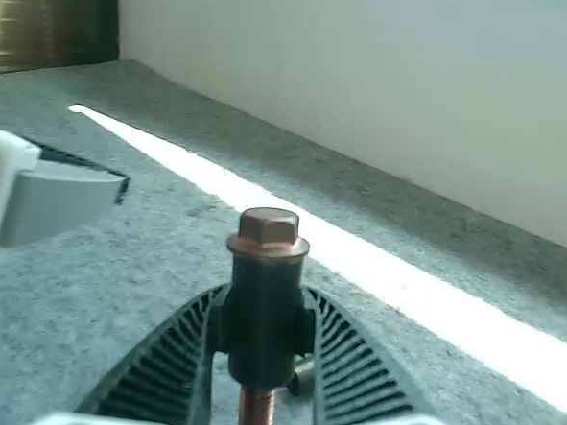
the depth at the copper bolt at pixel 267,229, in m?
About 0.101 m from the camera.
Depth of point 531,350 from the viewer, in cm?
Roughly 29.8 cm from the viewpoint.
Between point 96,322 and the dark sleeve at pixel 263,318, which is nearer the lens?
The dark sleeve at pixel 263,318 is in front.
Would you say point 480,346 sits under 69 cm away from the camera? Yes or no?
Yes.
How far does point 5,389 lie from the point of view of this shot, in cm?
That's 22.3 cm.
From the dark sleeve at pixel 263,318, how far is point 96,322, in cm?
I'd say 19.8 cm.
